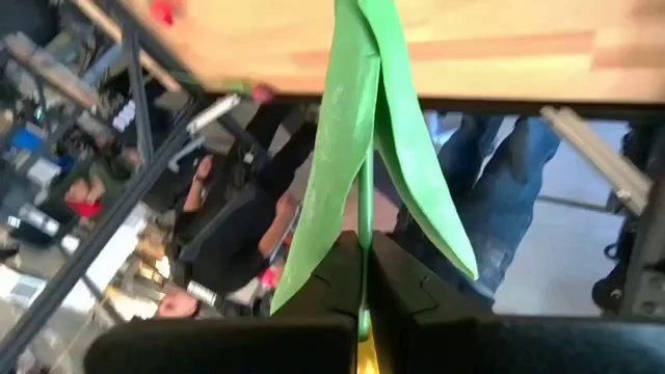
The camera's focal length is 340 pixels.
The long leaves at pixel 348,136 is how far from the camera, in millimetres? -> Depth: 91 mm.
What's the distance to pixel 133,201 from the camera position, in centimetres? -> It's 74.3 cm away.
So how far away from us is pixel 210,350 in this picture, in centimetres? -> 3.6 cm.
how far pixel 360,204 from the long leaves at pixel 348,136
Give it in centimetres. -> That's roughly 2.0 cm.
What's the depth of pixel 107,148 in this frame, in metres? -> Somewhere near 2.207 m.
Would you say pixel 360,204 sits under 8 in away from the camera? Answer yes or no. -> yes
